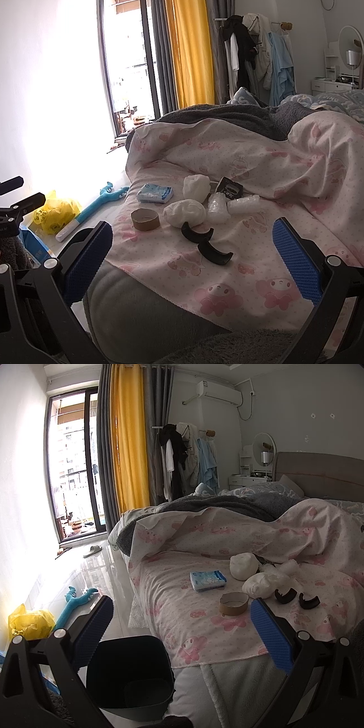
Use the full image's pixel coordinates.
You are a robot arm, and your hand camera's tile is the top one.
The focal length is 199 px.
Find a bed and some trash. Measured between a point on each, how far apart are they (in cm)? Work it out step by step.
Bed: pixel (257, 268), depth: about 24.8 cm
Trash: pixel (190, 210), depth: about 33.2 cm
Offset in the image plane: about 12.2 cm
Depth offset = 33.2 - 24.8 = 8.4 cm
Total distance = sqrt(offset in the image plane^2 + depth offset^2) = sqrt(12.2^2 + 8.4^2) = 14.8 cm
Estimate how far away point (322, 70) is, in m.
2.02
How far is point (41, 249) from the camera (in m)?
0.64
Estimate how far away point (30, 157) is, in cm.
99.2
